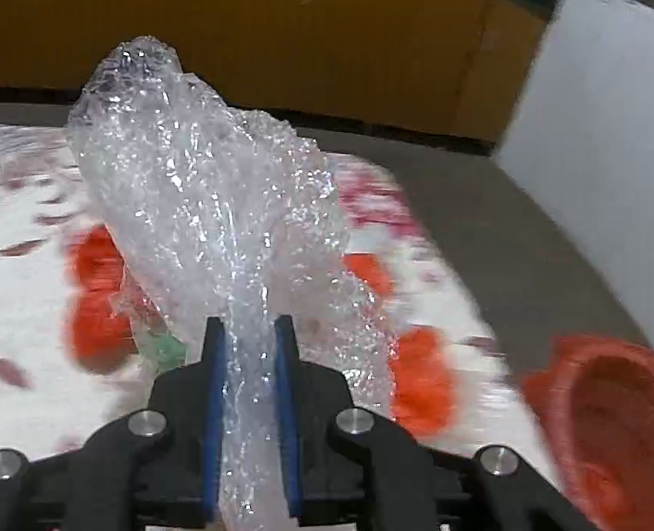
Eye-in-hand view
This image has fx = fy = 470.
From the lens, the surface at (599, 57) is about 1.6 m away.
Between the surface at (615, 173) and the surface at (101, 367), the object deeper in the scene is the surface at (615, 173).
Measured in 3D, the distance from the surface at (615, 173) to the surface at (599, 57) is 0.5 m.
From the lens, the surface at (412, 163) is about 1.9 m away.
